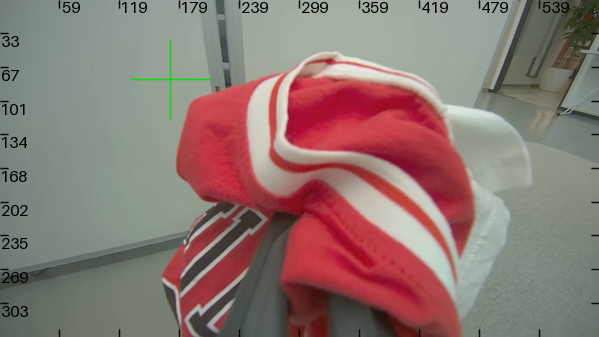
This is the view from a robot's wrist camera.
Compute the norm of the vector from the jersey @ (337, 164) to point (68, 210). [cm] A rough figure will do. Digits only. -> 78
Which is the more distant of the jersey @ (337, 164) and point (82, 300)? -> point (82, 300)
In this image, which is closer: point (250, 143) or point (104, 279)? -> point (250, 143)
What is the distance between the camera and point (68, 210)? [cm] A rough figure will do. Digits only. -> 56
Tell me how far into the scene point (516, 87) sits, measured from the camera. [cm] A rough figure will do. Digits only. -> 308
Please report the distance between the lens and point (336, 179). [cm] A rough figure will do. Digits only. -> 7
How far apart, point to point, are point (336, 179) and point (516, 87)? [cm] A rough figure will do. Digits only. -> 441
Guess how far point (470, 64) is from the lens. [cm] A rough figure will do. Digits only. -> 84
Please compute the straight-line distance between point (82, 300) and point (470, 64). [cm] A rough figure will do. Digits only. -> 143
